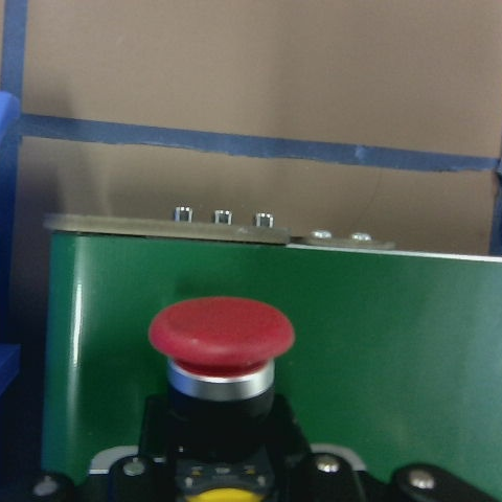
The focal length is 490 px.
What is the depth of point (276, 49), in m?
0.237
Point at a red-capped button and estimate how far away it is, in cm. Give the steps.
Location: (214, 335)
Edges: (150, 336), (294, 336)
Size in the image = 294 - 150 = 144 px
Physical size: about 4.1 cm
Depth = focal length * physical size / size in the image = 490 * 4.1 / 144 = 14.0 cm
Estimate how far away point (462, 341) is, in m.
0.183
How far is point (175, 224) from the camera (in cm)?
16.5
